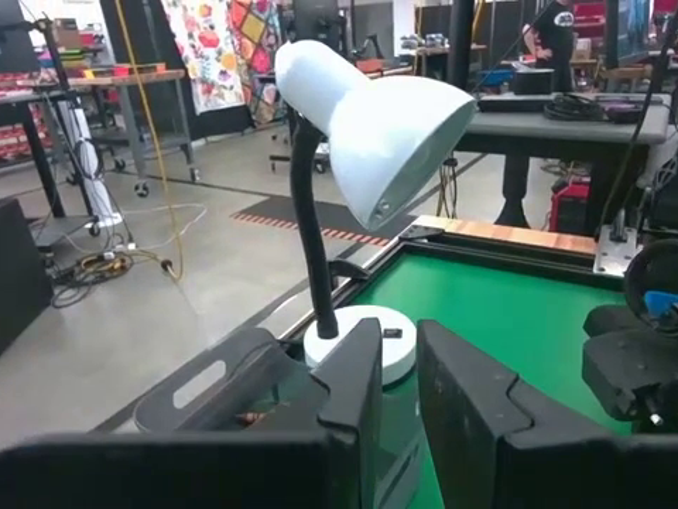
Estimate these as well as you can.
Estimate the camera's range to pixel [359, 416]. [m] Format: JSON
=> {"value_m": 0.06}
what is distance between pixel [52, 51] and pixel [89, 286]
[m] Format: JSON
=> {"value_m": 1.38}
How much farther away does pixel [238, 135] sit than pixel [216, 211] in m? Format: JSON
=> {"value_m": 2.35}
Of pixel [209, 53] and pixel [52, 51], which has the smaller depth? Format: JSON
=> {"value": "pixel [52, 51]"}
Give the depth of pixel [89, 286] relative to the camera. [m] Format: JSON
=> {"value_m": 2.61}
